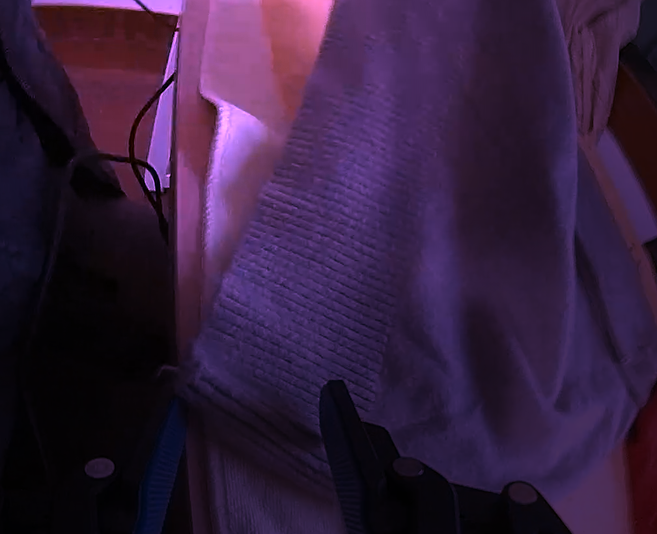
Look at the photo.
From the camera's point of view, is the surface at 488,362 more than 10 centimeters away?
Yes.
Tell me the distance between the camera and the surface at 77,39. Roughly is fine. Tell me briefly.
100 centimeters or so.
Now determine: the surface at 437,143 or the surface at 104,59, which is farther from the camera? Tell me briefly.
The surface at 104,59 is more distant.
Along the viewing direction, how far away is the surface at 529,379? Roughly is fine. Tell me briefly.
Its depth is about 18 centimeters.
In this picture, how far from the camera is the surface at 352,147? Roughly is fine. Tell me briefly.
The surface at 352,147 sits about 16 centimeters away.
